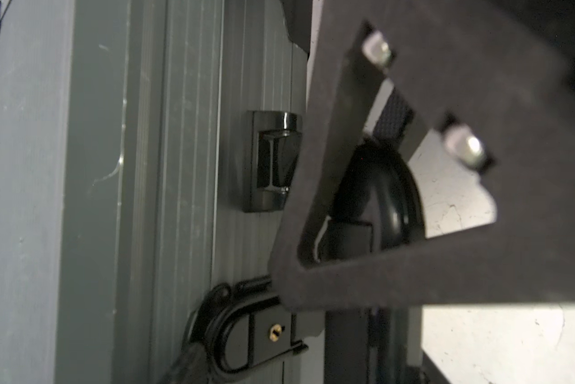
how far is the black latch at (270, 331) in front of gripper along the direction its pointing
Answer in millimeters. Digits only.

8

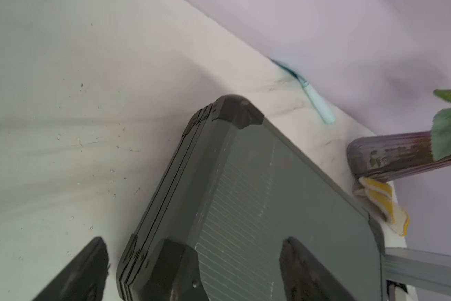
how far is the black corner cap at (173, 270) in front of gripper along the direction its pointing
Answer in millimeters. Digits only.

44

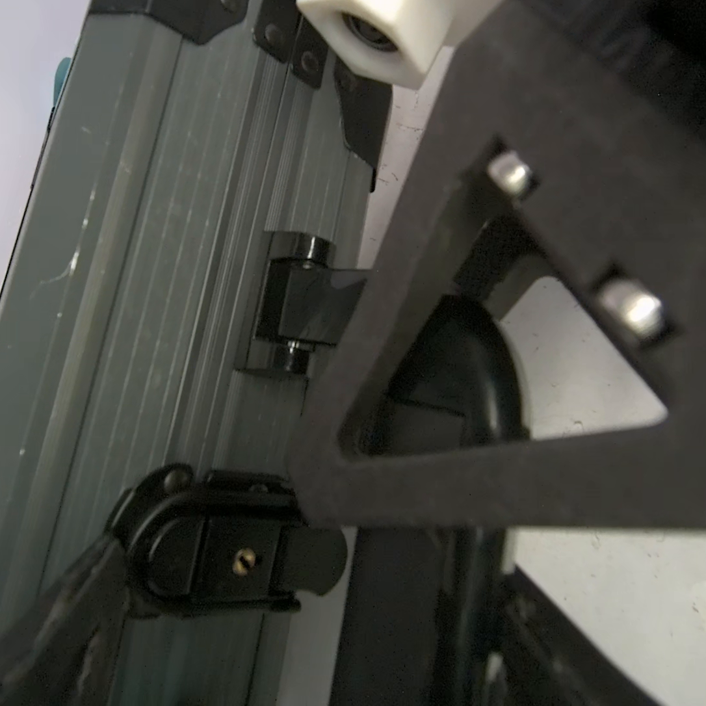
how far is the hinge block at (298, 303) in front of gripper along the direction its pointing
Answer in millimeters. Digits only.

38

